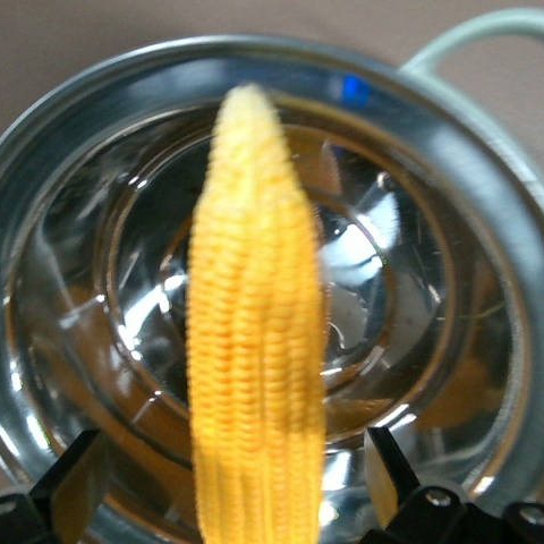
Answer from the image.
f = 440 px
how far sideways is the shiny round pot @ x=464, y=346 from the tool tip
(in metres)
Right: 0.107 m
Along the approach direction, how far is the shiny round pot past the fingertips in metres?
Around 0.050 m
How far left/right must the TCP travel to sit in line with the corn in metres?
Right: 0.007 m
